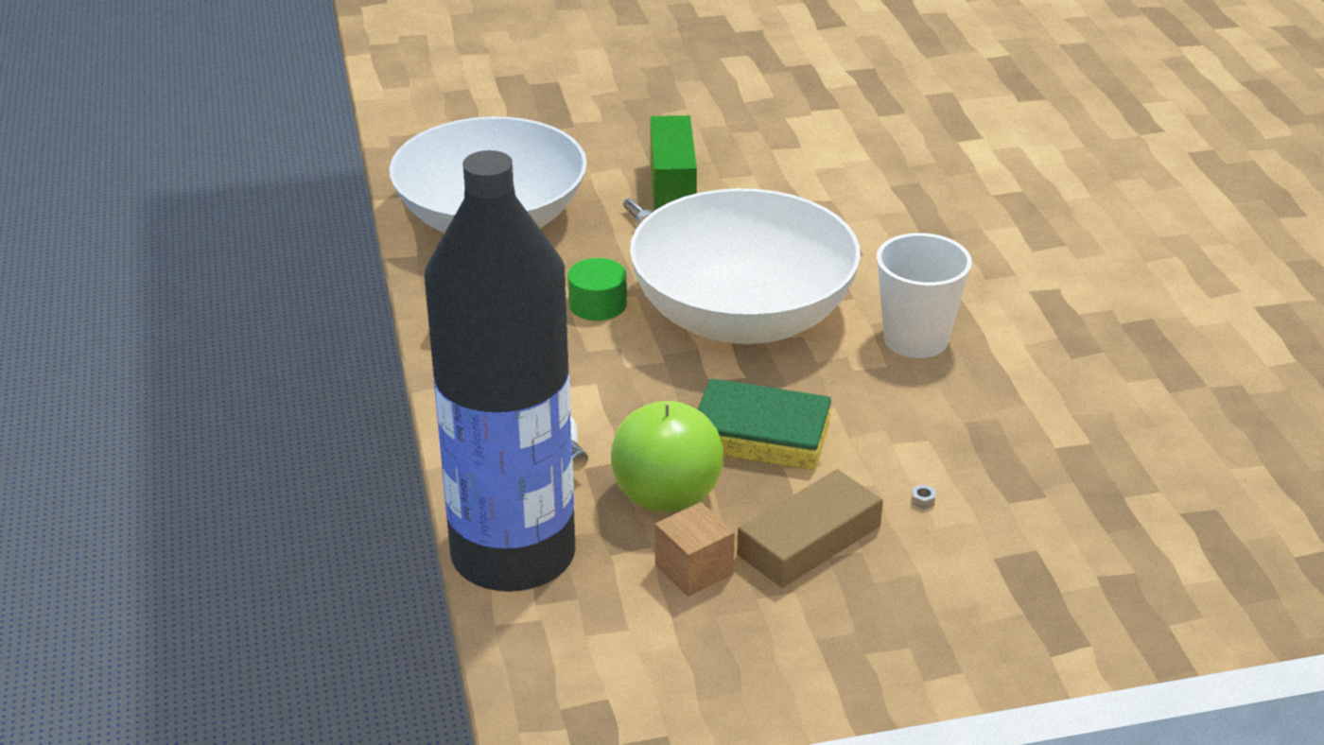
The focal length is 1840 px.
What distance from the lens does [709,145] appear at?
5.723 ft

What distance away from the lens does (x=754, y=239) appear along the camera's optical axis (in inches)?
61.75

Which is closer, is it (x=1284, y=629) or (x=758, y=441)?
(x=1284, y=629)

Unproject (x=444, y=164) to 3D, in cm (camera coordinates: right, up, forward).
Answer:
(-19.7, 18.8, 166.6)

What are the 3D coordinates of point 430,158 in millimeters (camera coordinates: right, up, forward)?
(-208, 193, 1659)

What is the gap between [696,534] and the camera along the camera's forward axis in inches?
49.03

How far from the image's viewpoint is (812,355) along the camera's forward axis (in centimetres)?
147.4

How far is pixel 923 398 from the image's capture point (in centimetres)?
143.0

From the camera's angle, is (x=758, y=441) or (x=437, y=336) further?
(x=758, y=441)

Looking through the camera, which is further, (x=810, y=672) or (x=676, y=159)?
(x=676, y=159)

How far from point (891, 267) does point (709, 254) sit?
0.552ft

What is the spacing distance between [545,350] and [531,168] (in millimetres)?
549

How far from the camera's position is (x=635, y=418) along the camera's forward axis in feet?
4.26

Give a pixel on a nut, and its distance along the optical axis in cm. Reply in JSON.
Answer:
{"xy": [923, 496], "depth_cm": 133.6}

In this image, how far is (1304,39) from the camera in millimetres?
1920

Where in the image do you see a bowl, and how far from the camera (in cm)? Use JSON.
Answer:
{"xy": [744, 264], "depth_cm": 156.4}

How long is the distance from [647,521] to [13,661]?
116.0 centimetres

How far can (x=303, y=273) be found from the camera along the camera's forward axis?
2.82m

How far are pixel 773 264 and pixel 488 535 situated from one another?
440mm
